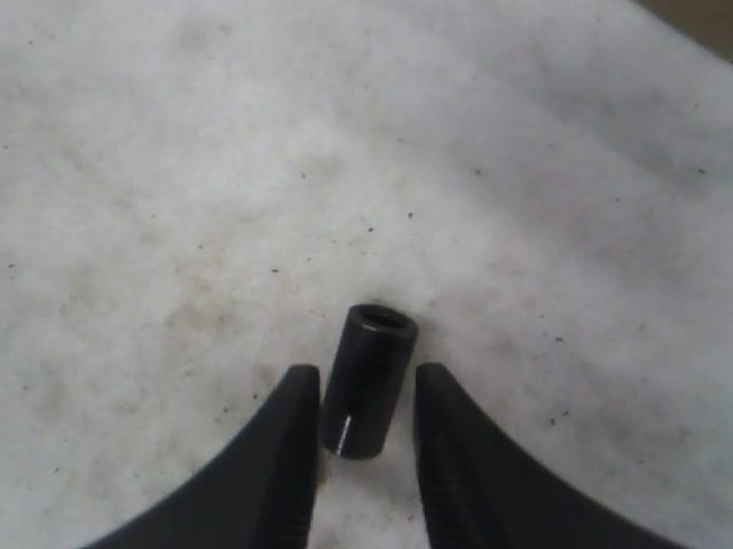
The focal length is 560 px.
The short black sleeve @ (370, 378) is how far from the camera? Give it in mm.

It's 132 mm away.

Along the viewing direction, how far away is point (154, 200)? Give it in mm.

Point (154, 200) sits about 141 mm away.

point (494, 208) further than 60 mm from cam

yep

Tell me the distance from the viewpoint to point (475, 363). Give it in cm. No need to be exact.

15 cm or so.

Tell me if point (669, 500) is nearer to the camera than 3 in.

nope

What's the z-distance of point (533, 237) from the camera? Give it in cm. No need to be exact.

Roughly 14 cm.

